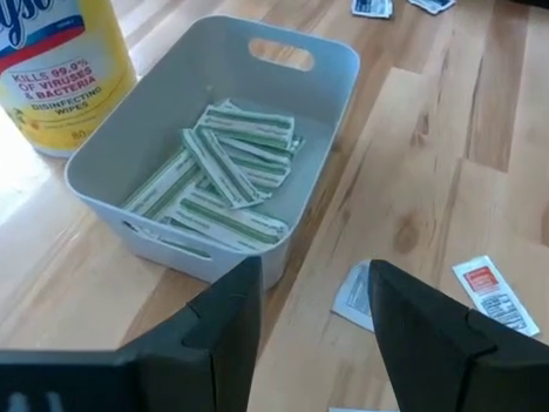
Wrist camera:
The lateral and vertical move bringing the gripper in line with the white packet seen at (485, 283) is 133 millimeters to the right and 86 millimeters down.
Looking down the gripper's axis, the fingertips are behind the white packet seen at (485, 283) by 145 millimeters.
